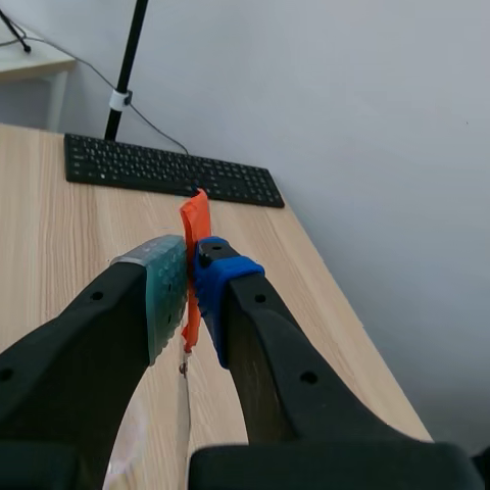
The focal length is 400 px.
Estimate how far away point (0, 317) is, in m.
0.415
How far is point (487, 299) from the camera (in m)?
0.832
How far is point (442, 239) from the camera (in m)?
0.805
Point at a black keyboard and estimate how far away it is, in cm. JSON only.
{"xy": [99, 162], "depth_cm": 64.8}
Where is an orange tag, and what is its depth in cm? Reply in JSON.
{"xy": [195, 213], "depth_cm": 12.6}
